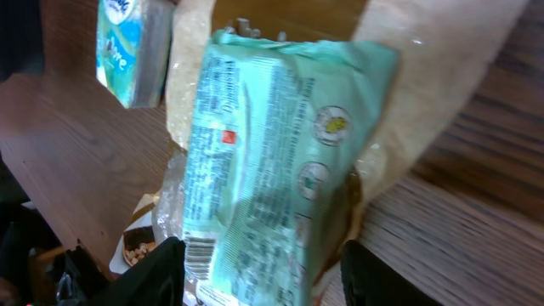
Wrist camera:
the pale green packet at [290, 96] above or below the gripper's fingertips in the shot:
Above
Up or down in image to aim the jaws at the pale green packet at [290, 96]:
Up
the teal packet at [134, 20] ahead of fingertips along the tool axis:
10.8 centimeters
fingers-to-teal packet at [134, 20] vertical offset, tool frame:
Up 7.5 centimeters
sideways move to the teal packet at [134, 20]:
Left 8.1 centimeters
